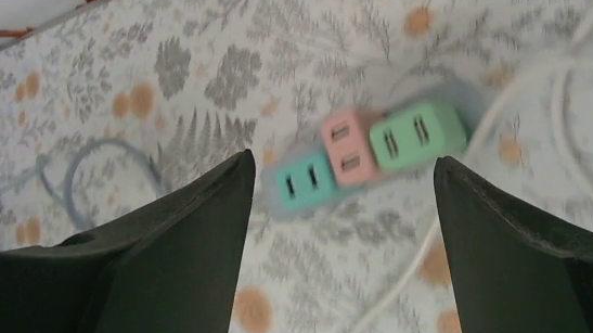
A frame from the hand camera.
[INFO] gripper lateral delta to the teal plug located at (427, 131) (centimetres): right: 4.1
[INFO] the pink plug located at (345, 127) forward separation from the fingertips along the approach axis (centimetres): 6.5
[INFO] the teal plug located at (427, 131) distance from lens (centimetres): 21.3
